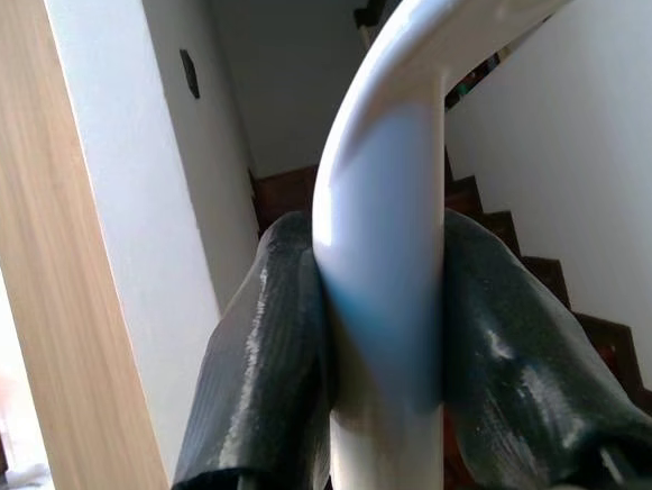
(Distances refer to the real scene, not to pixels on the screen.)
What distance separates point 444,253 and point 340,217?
0.018 meters

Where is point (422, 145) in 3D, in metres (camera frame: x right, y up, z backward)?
(0.013, 0.014, -0.062)

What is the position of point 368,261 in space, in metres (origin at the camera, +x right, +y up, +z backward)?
(0.006, -0.002, -0.065)

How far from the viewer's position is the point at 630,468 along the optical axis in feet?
0.259

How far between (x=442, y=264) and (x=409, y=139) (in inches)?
0.79

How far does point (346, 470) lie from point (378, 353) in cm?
2.7

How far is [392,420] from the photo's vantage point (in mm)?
75

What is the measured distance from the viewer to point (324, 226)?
6.7 cm

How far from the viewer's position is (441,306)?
0.227 ft

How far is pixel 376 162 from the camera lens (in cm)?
6.2

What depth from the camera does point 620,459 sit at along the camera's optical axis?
0.080 m

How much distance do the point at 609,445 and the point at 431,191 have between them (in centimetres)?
5.8

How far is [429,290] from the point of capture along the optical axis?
0.222 feet

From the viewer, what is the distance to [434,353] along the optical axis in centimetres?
7.1

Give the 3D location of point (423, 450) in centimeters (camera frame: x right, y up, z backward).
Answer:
(1.7, -3.5, -7.9)

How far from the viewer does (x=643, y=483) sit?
0.080 metres

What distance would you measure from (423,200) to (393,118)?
0.012 meters
